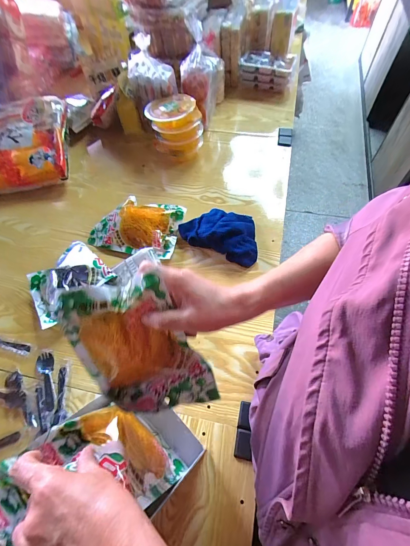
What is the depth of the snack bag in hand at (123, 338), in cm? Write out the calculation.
Edge pixels: (60, 295), (219, 397)
Real size ≈ 23.7 cm
Apparent size = √((219 - 60)² + (397 - 295)²) = 189 px
Focal length ≈ 280 px
Distance from the camera = focal length × real size / apparent size = 280 × 23.7 / 189 = 35.1 cm
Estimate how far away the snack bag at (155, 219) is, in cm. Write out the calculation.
Edge pixels: (90, 231), (174, 248)
Real size ≈ 21.2 cm
Apparent size = √((174 - 90)² + (248 - 231)²) = 86 px
Distance from the camera = focal length × real size / apparent size = 280 × 21.2 / 86 = 69.0 cm
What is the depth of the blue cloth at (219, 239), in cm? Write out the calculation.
Edge pixels: (178, 226), (257, 258)
Real size ≈ 19.7 cm
Apparent size = √((257 - 178)² + (258 - 226)²) = 85 px
Distance from the camera = focal length × real size / apparent size = 280 × 19.7 / 85 = 64.9 cm
